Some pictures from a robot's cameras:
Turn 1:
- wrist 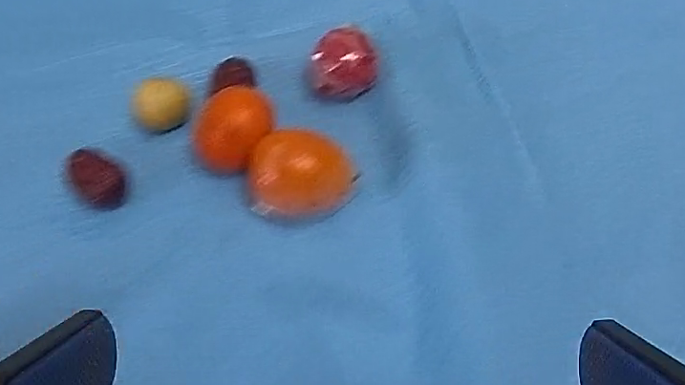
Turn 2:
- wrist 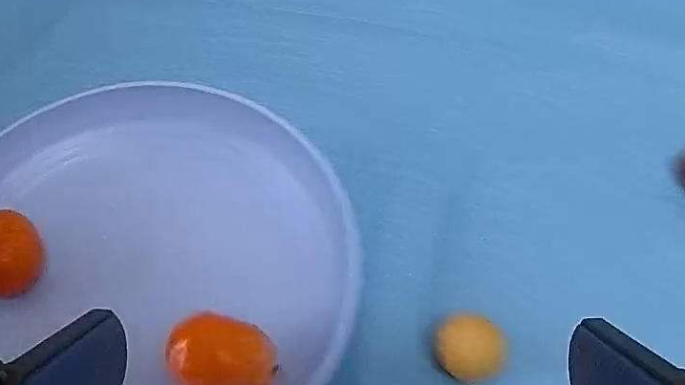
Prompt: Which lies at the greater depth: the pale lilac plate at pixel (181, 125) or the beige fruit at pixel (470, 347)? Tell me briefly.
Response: The pale lilac plate is deeper.

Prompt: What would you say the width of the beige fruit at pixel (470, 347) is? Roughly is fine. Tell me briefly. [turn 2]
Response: My estimate is 3 centimetres.

